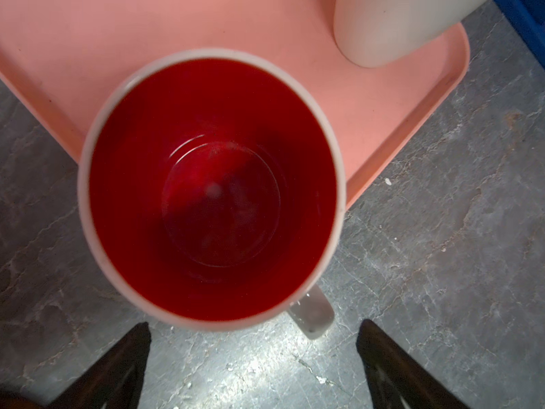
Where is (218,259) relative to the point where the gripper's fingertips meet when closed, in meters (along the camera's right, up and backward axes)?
(-0.026, 0.018, -0.050)

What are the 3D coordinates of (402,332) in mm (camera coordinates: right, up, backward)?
(92, -86, -174)

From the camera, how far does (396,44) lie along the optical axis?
0.494 feet

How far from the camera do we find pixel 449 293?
185mm

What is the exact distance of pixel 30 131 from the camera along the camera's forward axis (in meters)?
0.132

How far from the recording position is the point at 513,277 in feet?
0.650

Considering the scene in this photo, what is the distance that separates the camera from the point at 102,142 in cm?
6.9

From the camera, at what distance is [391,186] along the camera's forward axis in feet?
0.598

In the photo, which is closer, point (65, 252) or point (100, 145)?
point (100, 145)

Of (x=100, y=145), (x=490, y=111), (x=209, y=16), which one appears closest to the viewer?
(x=100, y=145)

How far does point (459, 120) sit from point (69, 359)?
1.045 feet

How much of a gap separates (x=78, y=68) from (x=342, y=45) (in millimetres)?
181

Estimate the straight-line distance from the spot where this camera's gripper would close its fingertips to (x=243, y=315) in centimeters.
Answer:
2.7

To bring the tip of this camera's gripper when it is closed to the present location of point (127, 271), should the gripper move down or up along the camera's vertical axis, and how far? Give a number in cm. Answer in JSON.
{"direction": "up", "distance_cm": 3.0}

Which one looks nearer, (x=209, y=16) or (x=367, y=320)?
(x=367, y=320)

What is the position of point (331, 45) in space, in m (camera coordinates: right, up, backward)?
(0.044, 0.112, -0.177)

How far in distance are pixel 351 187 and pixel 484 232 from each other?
11.9cm

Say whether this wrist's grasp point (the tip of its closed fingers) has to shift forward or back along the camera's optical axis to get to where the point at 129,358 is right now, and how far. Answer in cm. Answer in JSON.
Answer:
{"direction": "back", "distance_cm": 1.7}

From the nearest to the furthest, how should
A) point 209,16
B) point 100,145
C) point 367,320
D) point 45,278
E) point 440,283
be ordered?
point 100,145
point 367,320
point 45,278
point 209,16
point 440,283

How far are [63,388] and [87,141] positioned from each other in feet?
0.487

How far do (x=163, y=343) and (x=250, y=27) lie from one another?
0.209 meters

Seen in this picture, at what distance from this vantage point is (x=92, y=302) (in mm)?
132

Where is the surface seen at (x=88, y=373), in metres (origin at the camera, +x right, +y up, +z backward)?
(-0.055, -0.047, -0.065)

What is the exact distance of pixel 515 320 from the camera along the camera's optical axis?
0.195 metres

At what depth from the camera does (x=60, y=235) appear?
5.17 inches

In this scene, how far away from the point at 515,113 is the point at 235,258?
10.27 inches

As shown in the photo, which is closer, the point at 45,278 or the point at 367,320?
the point at 367,320
